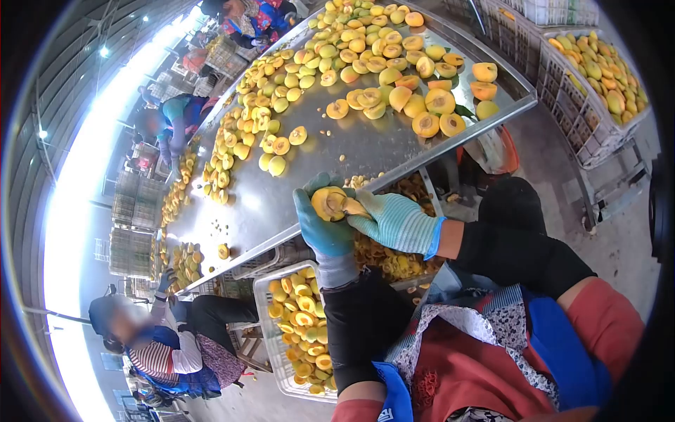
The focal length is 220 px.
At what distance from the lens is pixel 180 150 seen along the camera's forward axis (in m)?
1.217

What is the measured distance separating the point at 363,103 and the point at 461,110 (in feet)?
0.750

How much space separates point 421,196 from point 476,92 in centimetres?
38.4

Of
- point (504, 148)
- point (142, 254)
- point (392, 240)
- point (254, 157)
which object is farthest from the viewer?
point (142, 254)

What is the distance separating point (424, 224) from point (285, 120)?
2.116 ft

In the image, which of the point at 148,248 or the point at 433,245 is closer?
the point at 433,245

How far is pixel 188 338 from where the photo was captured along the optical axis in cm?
64.0

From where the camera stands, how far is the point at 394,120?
1.573ft

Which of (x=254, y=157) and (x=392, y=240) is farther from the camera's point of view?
(x=254, y=157)

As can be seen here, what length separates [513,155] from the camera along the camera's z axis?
1.503 feet

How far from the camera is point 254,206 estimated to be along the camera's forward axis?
2.286ft

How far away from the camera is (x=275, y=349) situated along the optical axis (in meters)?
0.726

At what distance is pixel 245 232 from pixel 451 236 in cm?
64.5

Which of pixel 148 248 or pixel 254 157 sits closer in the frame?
pixel 254 157

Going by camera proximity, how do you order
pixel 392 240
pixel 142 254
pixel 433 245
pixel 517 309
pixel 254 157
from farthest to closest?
1. pixel 142 254
2. pixel 254 157
3. pixel 392 240
4. pixel 433 245
5. pixel 517 309

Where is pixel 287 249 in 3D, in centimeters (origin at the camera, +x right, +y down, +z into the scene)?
(-19.1, 16.2, 80.9)

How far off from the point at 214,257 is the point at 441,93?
3.104 feet

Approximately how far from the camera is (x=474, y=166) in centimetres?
50.4

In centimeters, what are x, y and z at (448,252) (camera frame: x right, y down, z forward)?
(15.3, 6.1, 26.5)

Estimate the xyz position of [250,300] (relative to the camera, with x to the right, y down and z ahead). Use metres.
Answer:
(-0.507, 0.544, 1.113)

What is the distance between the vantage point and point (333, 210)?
33.0 centimetres

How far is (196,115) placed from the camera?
1.335 m

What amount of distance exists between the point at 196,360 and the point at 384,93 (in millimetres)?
1165
